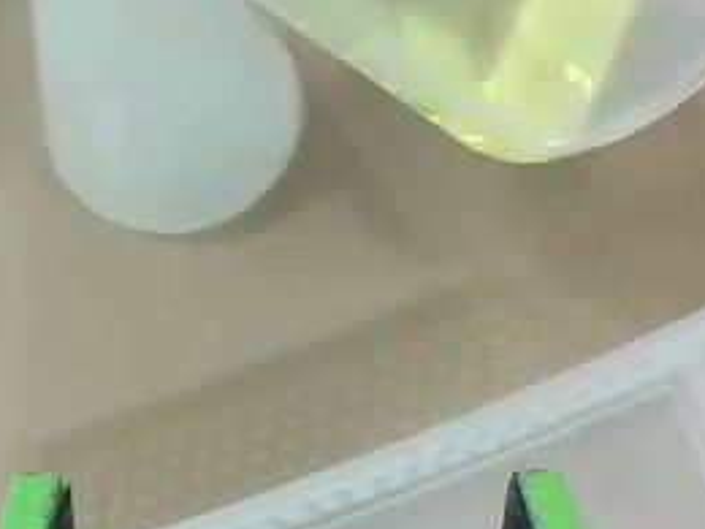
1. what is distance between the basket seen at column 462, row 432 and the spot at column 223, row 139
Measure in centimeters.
Best guess: 13.9 centimeters.
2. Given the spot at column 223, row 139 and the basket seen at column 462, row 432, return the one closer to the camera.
The basket seen at column 462, row 432 is nearer.
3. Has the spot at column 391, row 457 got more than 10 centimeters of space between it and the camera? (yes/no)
yes
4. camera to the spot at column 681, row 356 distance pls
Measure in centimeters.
The depth is 30.7 centimeters.
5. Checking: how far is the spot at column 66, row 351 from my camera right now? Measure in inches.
I'd estimate 14.9 inches.
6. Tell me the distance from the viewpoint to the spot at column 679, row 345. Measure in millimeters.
That's 303 millimeters.
